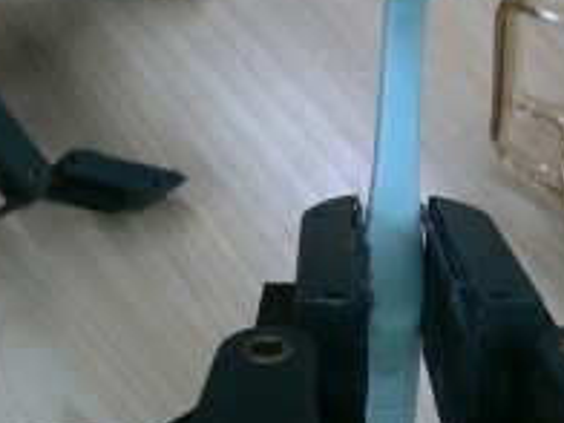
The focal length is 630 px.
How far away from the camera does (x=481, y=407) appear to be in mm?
75

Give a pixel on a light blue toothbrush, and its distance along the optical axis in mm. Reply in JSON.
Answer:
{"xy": [395, 82], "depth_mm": 97}

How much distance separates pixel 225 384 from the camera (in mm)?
66

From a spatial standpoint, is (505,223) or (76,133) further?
(76,133)

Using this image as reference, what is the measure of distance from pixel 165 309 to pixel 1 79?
120 millimetres

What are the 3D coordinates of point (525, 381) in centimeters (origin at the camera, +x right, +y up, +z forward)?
(2.9, -2.0, 7.2)

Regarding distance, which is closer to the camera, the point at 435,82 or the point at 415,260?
the point at 415,260

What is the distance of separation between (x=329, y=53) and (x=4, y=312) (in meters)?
0.148

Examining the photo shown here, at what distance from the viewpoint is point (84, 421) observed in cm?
20.4

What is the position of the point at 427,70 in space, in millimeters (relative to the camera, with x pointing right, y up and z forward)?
(55, 53, 230)

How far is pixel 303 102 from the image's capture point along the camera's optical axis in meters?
0.232

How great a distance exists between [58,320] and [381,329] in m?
0.151

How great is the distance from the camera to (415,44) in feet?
0.314

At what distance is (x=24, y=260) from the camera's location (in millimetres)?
228

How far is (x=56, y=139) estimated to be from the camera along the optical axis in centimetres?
24.4

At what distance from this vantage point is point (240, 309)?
0.209 metres

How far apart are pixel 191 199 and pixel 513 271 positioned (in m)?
0.160

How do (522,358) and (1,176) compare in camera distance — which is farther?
(1,176)
